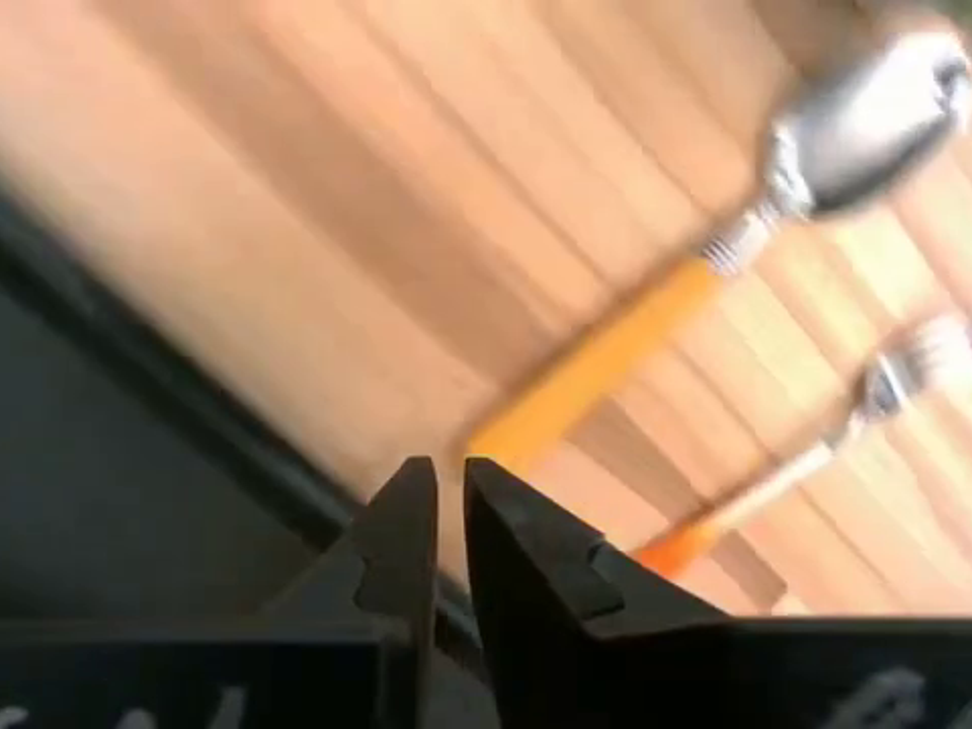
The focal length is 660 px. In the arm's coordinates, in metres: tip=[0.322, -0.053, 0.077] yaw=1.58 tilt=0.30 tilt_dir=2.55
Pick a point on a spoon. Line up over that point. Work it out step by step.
Spoon: at (764, 223)
Spot straight below the gripper: (381, 396)
Error right in the image ≈ 0.127 m
Error up in the image ≈ 0.054 m
Image right, in the arm's axes = (cos(yaw), sin(yaw)) = (cos(1.58), sin(1.58)) = (-0.009, 1.000)
Image up, in the arm's axes = (-sin(yaw), cos(yaw)) = (-1.000, -0.009)
Move = error right × image right + error up × image up = 0.127 × (-0.009, 1.000) + 0.054 × (-1.000, -0.009) = (-0.055, 0.127) m
Goal = tip + move = (0.322, -0.053) + (-0.055, 0.127) = (0.267, 0.074) m
Length of the move = √((-0.055)² + 0.127²) = 0.138 m
Lined up before the move (within 0.02 m)? 0.138 ≥ 0.02, so no
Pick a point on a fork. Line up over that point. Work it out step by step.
Fork: at (825, 446)
Spot straight below the gripper: (381, 396)
Error right in the image ≈ 0.159 m
Error up in the image ≈ -0.021 m
Image right, in the arm's axes = (cos(yaw), sin(yaw)) = (cos(1.58), sin(1.58)) = (-0.009, 1.000)
Image up, in the arm's axes = (-sin(yaw), cos(yaw)) = (-1.000, -0.009)
Move = error right × image right + error up × image up = 0.159 × (-0.009, 1.000) + (-0.021) × (-1.000, -0.009) = (0.020, 0.159) m
Goal = tip + move = (0.322, -0.053) + (0.020, 0.159) = (0.342, 0.106) m
Length of the move = √(0.020² + 0.159²) = 0.160 m
Lined up before the move (within 0.02 m)? 0.160 ≥ 0.02, so no
